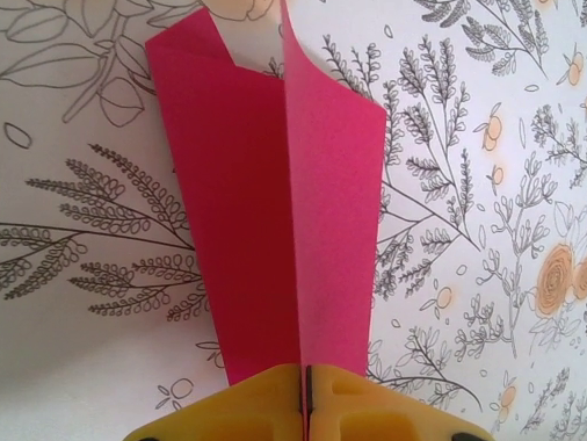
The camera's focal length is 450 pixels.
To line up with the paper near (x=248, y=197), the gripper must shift left.
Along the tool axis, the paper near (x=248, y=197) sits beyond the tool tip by 3.4cm.
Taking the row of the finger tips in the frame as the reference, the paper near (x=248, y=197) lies above it.
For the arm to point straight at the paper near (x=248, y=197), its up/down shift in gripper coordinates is 2.8cm up.
